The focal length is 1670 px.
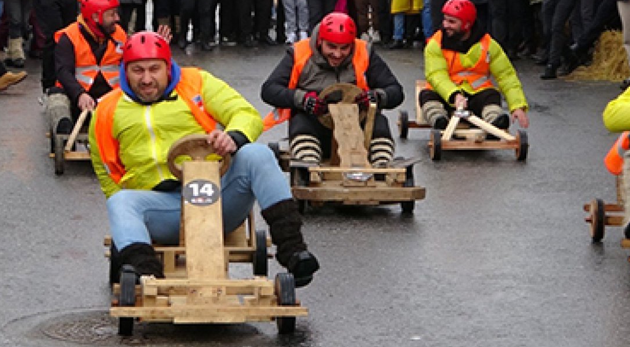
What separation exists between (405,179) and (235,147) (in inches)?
137

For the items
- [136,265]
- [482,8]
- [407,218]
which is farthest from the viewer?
[482,8]

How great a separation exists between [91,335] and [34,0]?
12.8m

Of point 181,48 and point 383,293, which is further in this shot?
point 181,48

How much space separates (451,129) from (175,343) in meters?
6.93

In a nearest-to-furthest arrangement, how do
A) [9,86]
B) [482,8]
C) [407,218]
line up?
1. [407,218]
2. [9,86]
3. [482,8]

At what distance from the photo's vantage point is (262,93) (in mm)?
12379

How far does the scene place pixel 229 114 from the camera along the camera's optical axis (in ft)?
27.4

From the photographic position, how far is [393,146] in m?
11.9

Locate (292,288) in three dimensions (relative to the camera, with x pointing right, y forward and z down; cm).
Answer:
(-10, 733, 50)

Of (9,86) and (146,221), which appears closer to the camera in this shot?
(146,221)

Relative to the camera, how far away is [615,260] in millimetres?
9298

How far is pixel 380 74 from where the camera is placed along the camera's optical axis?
12.5 m

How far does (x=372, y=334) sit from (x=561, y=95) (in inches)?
451

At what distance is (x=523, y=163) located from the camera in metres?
13.5

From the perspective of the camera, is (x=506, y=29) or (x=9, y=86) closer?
(x=9, y=86)

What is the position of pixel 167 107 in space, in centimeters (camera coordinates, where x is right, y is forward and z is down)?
(-74, 839, -33)

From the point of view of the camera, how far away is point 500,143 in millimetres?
13797

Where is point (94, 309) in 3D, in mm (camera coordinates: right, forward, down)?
(-1066, 8100, 656)

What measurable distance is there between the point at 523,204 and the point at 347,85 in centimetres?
158

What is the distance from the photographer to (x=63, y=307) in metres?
8.17

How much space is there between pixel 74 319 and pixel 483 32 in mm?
7395

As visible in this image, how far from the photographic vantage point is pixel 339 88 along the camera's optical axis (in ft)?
39.5
